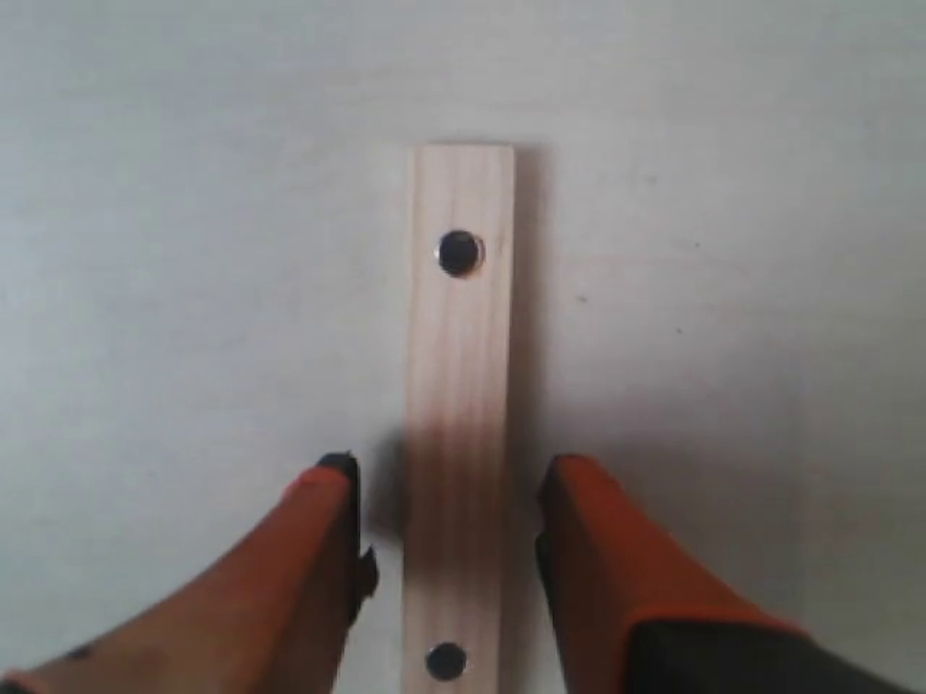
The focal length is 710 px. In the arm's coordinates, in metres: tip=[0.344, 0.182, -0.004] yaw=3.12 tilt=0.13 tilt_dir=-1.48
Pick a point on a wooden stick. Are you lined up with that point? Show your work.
Wooden stick: pixel (460, 181)
Going straight down, the gripper lands at: (458, 505)
Gap right in the image ≈ -0.001 m
Gap up in the image ≈ 0.053 m
Image right, in the arm's axes = (cos(yaw), sin(yaw)) = (cos(3.12), sin(3.12)) = (-1.000, 0.022)
Image up, in the arm's axes = (-sin(yaw), cos(yaw)) = (-0.022, -1.000)
Move = gap right * image right + gap up * image up = -0.001 * (-1.000, 0.022) + 0.053 * (-0.022, -1.000) = (0.000, -0.053) m
New position = tip + move = (0.344, 0.182) + (0.000, -0.053) = (0.344, 0.129) m
Length of the move = sqrt(0.000^2 + (-0.053)^2) = 0.053 m
Lined up (within 0.02 m)? 0.053 >= 0.02, so no
